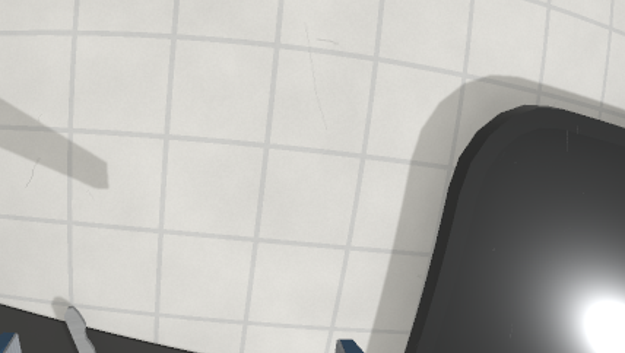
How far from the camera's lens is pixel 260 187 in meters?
0.179

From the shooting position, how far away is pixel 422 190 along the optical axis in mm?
189

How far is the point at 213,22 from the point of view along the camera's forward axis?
164 millimetres

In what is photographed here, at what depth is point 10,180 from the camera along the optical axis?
163 millimetres

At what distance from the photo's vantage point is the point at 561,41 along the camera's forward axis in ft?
0.609

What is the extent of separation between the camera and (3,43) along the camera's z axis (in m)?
0.151

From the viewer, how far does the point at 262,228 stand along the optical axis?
18.3cm

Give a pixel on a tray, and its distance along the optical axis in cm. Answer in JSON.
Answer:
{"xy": [580, 321], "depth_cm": 21.4}

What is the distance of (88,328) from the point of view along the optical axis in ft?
0.588
